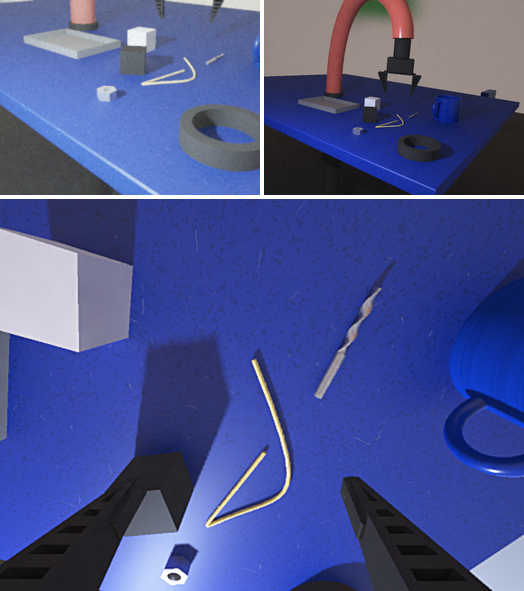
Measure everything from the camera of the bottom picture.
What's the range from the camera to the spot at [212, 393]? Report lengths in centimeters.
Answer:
Around 17.9 cm.
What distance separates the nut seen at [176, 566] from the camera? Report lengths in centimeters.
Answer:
The nut seen at [176, 566] sits about 24.6 cm away.
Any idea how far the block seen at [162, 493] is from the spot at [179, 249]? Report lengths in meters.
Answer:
Straight line: 0.162 m.
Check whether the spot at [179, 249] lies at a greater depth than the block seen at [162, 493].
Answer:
Nope.
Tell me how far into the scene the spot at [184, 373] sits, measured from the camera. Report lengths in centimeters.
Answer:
Depth: 17.3 cm.
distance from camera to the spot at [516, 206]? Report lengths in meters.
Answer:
Estimated at 0.130 m.
